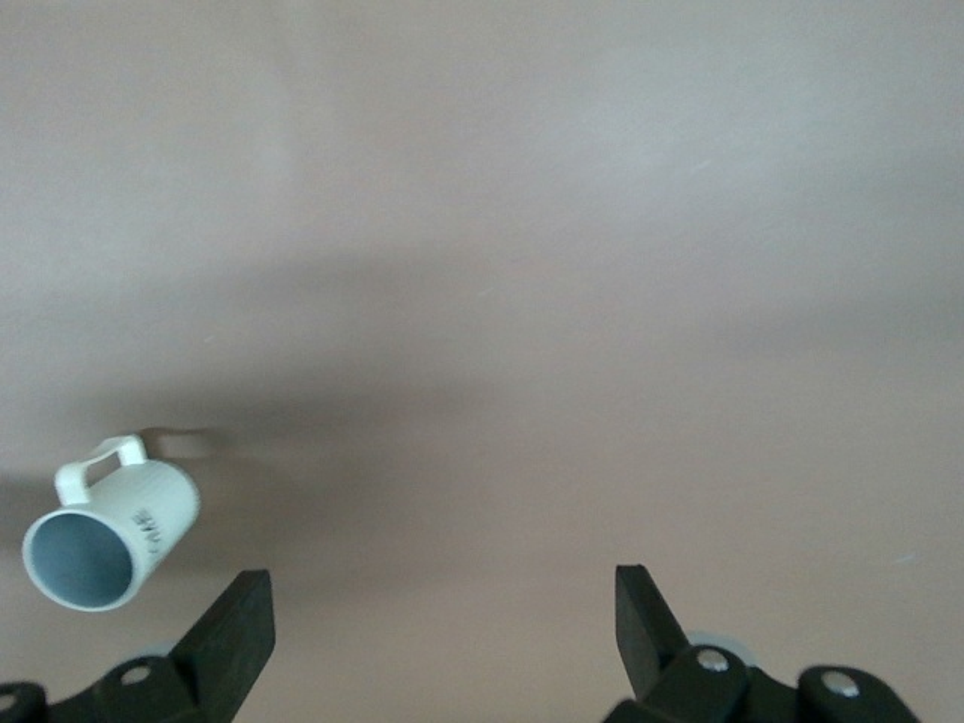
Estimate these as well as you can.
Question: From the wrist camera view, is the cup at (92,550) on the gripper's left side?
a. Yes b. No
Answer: a. Yes

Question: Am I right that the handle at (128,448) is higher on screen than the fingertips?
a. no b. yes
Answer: b. yes

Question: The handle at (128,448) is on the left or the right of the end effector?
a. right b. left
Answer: b. left

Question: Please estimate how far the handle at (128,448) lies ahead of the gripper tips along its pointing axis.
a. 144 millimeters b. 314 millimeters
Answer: b. 314 millimeters

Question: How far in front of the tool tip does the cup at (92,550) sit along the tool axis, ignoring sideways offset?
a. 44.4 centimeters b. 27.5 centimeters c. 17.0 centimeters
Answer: b. 27.5 centimeters

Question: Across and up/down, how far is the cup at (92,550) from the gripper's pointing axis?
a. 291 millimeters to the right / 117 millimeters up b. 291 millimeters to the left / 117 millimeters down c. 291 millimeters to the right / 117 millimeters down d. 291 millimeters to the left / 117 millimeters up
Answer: b. 291 millimeters to the left / 117 millimeters down

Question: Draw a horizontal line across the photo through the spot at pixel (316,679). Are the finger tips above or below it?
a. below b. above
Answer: b. above

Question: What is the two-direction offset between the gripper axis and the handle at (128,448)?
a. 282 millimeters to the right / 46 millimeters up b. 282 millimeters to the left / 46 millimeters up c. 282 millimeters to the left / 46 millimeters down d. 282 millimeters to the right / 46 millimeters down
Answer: c. 282 millimeters to the left / 46 millimeters down

